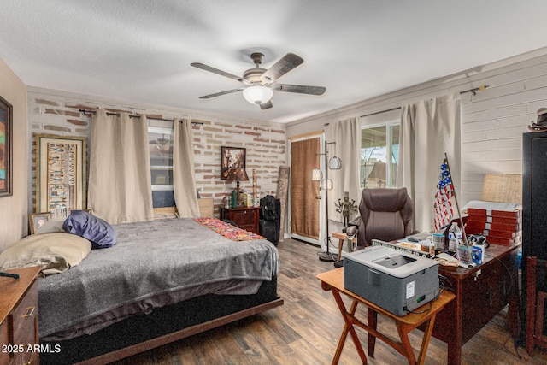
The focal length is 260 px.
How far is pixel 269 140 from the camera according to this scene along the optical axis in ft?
17.8

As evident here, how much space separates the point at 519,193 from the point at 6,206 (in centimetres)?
480

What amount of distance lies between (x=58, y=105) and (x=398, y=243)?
4.38 meters

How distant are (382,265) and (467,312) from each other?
0.83 meters

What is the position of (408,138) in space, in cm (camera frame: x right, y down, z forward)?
(173, -56, 334)

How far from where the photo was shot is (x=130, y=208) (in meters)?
3.81

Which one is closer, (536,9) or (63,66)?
(536,9)

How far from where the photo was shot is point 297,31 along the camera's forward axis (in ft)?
6.61

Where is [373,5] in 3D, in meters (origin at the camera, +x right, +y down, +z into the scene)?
(0.66, -1.17, 1.72)

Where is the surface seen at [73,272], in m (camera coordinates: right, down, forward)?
(-1.31, 0.59, 1.71)

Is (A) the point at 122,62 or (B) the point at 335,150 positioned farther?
(B) the point at 335,150

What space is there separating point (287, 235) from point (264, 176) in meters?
1.36

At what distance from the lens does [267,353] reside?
1983mm

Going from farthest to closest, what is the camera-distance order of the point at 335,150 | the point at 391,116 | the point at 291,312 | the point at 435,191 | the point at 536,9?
the point at 335,150 → the point at 391,116 → the point at 435,191 → the point at 291,312 → the point at 536,9

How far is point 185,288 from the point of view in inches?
78.1

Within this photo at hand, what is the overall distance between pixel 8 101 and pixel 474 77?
15.9ft

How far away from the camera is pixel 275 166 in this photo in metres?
5.50

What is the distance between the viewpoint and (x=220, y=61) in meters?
2.52

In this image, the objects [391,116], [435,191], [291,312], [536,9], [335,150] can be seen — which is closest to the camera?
[536,9]

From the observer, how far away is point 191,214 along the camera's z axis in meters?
4.30

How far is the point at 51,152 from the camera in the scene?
3.40 meters

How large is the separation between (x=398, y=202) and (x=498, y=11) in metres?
1.89

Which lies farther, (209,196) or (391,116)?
(209,196)
